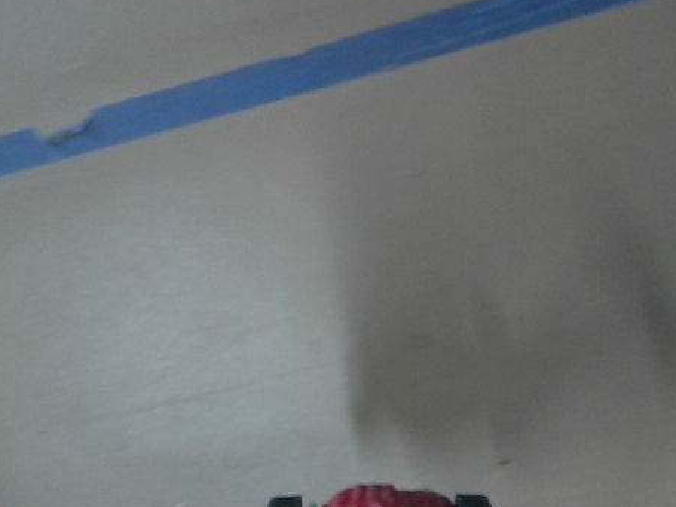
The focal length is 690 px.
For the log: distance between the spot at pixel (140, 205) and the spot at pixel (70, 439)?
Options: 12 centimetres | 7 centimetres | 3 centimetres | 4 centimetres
7 centimetres
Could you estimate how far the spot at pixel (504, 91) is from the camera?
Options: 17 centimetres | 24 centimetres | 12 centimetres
17 centimetres
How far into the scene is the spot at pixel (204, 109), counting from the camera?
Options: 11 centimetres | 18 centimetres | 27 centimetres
18 centimetres
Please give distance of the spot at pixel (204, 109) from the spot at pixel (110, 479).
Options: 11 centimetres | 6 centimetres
11 centimetres
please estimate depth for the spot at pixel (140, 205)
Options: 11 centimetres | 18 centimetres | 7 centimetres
18 centimetres
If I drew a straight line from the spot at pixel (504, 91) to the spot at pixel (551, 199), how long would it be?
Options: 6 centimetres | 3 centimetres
3 centimetres
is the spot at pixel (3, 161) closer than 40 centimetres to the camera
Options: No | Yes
Yes
